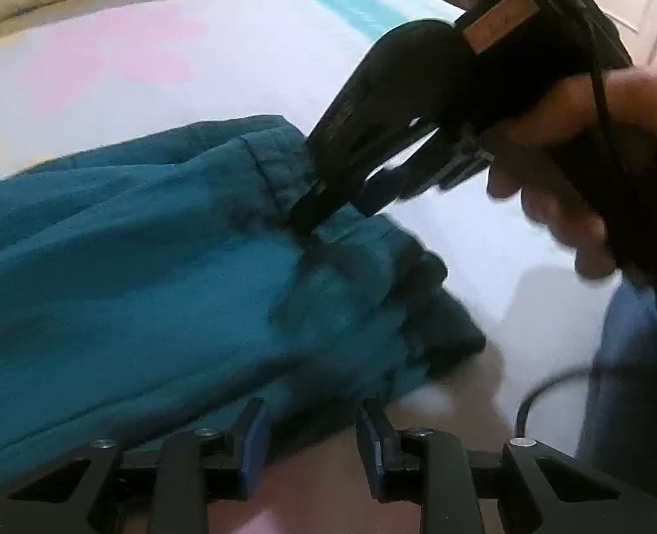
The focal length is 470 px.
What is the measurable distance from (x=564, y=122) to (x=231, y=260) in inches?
6.23

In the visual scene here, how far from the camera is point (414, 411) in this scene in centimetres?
20.8

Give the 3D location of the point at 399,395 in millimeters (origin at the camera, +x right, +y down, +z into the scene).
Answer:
(33, 58, 208)

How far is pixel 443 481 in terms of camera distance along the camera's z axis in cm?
7.7

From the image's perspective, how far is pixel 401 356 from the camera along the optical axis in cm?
21.0

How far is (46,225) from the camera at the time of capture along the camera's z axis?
20.2cm

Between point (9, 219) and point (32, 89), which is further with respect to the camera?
point (32, 89)

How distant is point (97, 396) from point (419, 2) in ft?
2.569

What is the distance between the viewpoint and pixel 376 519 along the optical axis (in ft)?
0.555

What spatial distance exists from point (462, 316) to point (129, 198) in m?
0.178

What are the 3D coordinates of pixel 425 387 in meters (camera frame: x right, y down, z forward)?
(0.047, 0.057, 0.217)

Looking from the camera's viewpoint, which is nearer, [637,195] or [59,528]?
[59,528]

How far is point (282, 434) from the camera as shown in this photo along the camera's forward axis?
184 millimetres

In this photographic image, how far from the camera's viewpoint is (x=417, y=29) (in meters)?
0.143

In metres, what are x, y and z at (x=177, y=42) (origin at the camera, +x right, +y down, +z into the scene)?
(-0.173, -0.264, 0.485)

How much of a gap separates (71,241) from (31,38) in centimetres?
54.1

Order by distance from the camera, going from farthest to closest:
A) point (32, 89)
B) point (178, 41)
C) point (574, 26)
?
point (178, 41) > point (32, 89) > point (574, 26)

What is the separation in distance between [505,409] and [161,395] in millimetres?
160

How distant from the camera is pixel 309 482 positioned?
178 millimetres

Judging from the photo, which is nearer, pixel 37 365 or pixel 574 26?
pixel 574 26

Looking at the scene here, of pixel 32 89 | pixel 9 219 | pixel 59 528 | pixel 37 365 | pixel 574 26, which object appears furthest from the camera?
pixel 32 89

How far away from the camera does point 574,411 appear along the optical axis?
8.47 inches

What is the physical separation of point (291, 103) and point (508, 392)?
300mm
